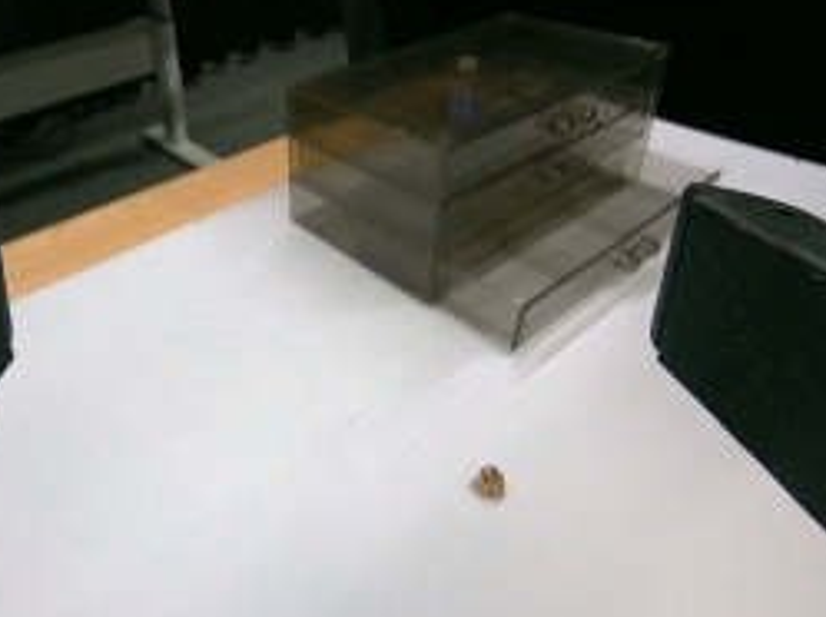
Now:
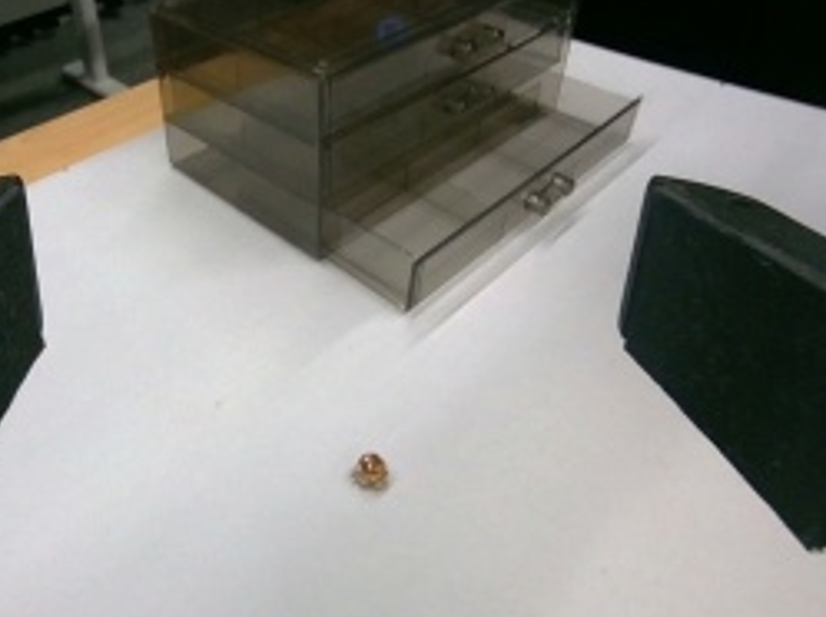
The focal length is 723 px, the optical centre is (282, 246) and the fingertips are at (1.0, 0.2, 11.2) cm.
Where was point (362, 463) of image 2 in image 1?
[482, 474]
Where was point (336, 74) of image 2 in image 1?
[458, 144]
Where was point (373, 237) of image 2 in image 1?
[480, 286]
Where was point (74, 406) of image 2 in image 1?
[220, 422]
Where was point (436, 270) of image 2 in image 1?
[539, 315]
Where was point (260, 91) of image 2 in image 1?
[380, 155]
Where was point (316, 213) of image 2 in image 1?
[431, 264]
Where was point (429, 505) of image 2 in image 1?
[543, 513]
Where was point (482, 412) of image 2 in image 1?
[585, 439]
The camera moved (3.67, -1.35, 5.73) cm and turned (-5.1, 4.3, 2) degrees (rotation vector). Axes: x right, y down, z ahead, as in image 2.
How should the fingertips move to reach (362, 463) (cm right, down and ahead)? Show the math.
Same point in image 1: (482, 474)
Lens distortion: small
With the camera's turn undone = (482, 474) rotated by (5.1, -4.3, -2) degrees = (427, 396)
Parallax in y = 396 - 463 = -67 px
Pixels from centre = 396 - 246 = 150 px
Depth = (focal length * move down - pixels from centre * move ahead) / parallax = (723 * (-1.35) - 150 * 5.73) / (-67) = (-976.05 - 859.5) / (-67) = -1835.55 / (-67) = 27.4 cm
Right of the camera = (x - centre x) * depth / focal length = (362 - 282) * 27.4 / 723 = 3.0 cm
Down from the camera = (y - centre y) * depth / focal length = (463 - 246) * 27.4 / 723 = 8.2 cm
From the fingertips = (right, down, depth) - fingertips = (3.0, 8.2, 27.4) - (1.0, 0.2, 11.2) = (2.0, 8.0, 16.2) cm
Would the fingertips close on that exact spot? no
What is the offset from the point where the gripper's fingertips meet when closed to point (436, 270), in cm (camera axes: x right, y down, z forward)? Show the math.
Same point in image 1: (539, 315)
Lens distortion: small
With the camera's turn undone = (539, 315) rotated by (5.1, -4.3, -2) degrees = (480, 242)
Parallax in x = 480 - 436 = 44 px
Pixels from centre = 480 - 282 = 198 px
Depth = (focal length * move right - pixels from centre * move ahead) / parallax = (723 * 3.67 - 198 * 5.73) / 44 = (2653.41 - 1134.54) / 44 = 1518.87 / 44 = 34.5 cm
Right of the camera = (x - centre x) * depth / focal length = (436 - 282) * 34.5 / 723 = 7.3 cm
Down from the camera = (y - centre y) * depth / focal length = (270 - 246) * 34.5 / 723 = 1.1 cm
From the fingertips = (right, down, depth) - fingertips = (7.3, 1.1, 34.5) - (1.0, 0.2, 11.2) = (6.3, 0.9, 23.3) cm
Would the fingertips close on that exact spot? no
